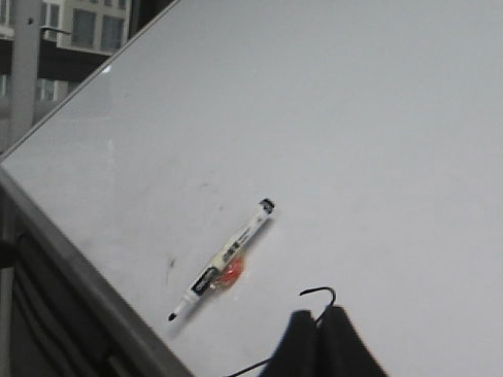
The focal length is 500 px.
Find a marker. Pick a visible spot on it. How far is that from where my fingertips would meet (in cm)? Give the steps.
Where the fingertips would meet: pixel (326, 345), depth ≈ 11.7 cm
Marker: pixel (238, 240), depth ≈ 45.6 cm
Forward = object depth - fingertip depth = 45.6 - 11.7 = 33.9 cm
Right of the fingertips ≈ -7.8 cm
Down from the fingertips ≈ -0.3 cm
Straight-line distance = √(forward² + right² + down²) = √(33.9² + (-7.8)² + (-0.3)²) = 34.8 cm
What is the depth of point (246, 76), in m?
0.663
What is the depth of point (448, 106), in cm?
47.2
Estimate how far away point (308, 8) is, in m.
0.696
